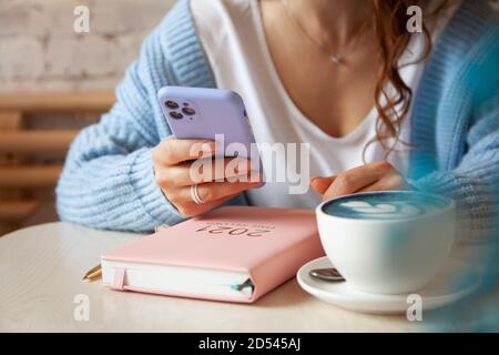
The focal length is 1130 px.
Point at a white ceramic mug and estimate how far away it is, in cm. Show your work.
Pixel: (387, 243)
Edge pixels: (322, 243), (452, 242)
Size in pixels = sqrt((452 - 322)**2 + (243 - 242)**2) = 130 px
True size ~ 10.5 cm
Depth = focal length * true size / size in pixels = 1130 * 10.5 / 130 = 91.3 cm
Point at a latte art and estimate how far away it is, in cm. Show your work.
Pixel: (384, 205)
Edge pixels: (323, 208), (445, 203)
Size in pixels = sqrt((445 - 323)**2 + (208 - 203)**2) = 122 px
True size ~ 10.1 cm
Depth = focal length * true size / size in pixels = 1130 * 10.1 / 122 = 93.5 cm
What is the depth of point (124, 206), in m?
1.249
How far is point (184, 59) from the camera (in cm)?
140.4
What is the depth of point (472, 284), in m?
0.945
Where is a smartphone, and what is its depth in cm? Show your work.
Pixel: (210, 119)
Edge pixels: (159, 91), (255, 145)
Size in pixels = sqrt((255 - 159)**2 + (145 - 91)**2) = 110 px
True size ~ 10.4 cm
Depth = focal length * true size / size in pixels = 1130 * 10.4 / 110 = 106.8 cm
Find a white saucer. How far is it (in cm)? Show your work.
Pixel: (378, 303)
Edge pixels: (305, 290), (478, 285)
Size in pixels = sqrt((478 - 305)**2 + (290 - 285)**2) = 173 px
True size ~ 14.3 cm
Depth = focal length * true size / size in pixels = 1130 * 14.3 / 173 = 93.4 cm
